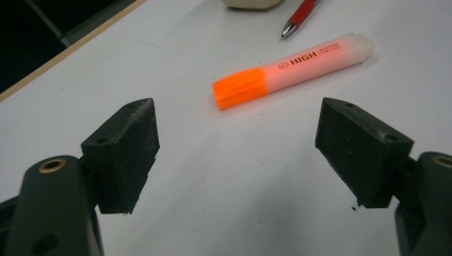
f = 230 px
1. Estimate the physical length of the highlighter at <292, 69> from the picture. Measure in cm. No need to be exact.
Looks like 12 centimeters.
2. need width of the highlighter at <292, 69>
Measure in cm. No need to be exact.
Maybe 2 centimeters.
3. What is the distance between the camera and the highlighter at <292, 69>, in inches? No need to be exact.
Its depth is about 7 inches.
